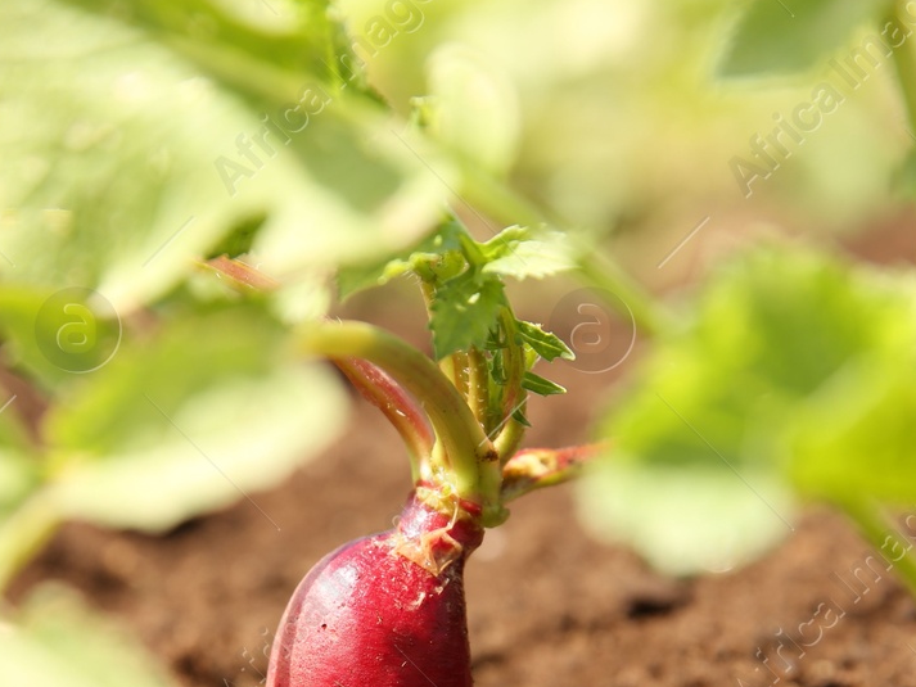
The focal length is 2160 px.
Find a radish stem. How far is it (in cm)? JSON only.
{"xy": [418, 385], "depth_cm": 22.4}
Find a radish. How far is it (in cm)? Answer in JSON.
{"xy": [407, 581], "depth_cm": 24.3}
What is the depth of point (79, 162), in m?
0.206
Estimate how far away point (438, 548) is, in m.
0.242
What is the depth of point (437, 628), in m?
0.244
